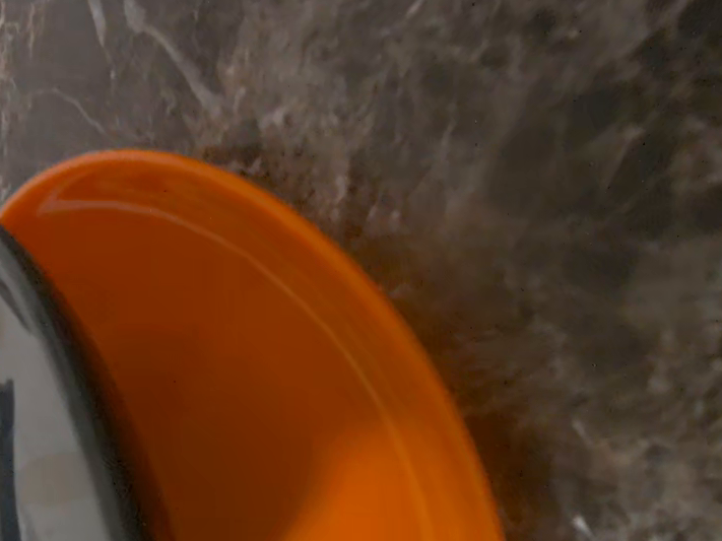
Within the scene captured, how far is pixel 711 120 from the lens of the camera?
4.02 inches

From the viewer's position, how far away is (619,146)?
10.7 centimetres

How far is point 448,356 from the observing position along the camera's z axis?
0.397 ft

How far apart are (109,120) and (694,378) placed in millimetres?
119

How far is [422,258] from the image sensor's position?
12.1 cm

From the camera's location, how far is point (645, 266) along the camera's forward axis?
0.11 m

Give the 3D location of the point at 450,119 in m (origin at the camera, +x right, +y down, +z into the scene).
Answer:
(0.012, -0.021, 0.116)

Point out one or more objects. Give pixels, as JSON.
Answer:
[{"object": "bright orange dinner plate", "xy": [293, 458]}]

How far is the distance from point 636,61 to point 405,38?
0.03 m

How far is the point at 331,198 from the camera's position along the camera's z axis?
0.416 ft

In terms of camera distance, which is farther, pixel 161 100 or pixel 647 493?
pixel 161 100

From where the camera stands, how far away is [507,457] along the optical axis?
0.12m

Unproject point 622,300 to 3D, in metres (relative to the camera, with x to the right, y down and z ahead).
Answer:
(0.036, 0.005, 0.109)

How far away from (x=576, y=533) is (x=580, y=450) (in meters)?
0.01

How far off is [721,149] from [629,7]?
0.83 inches

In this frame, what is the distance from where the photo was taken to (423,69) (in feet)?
0.38
